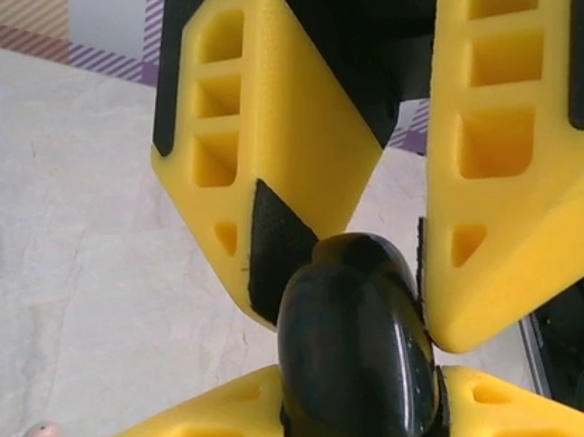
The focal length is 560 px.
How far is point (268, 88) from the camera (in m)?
0.098
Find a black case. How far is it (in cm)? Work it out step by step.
Position in the image: (351, 317)
Edge pixels: (282, 385), (441, 378)
Apparent size = sqrt((441 - 282)**2 + (385 - 378)**2) = 159 px
Real size ~ 2.1 cm
Depth = focal length * real size / apparent size = 560 * 2.1 / 159 = 7.4 cm
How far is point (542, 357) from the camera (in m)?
0.485
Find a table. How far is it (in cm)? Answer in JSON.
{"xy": [65, 274], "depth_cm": 41.4}
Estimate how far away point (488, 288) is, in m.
0.076
